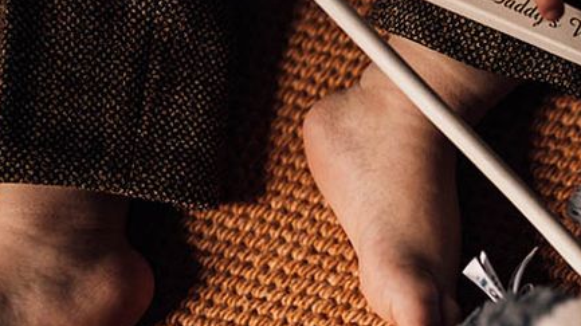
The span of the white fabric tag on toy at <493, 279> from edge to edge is 2.3cm.
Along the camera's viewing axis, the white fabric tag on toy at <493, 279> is 61.4cm out.
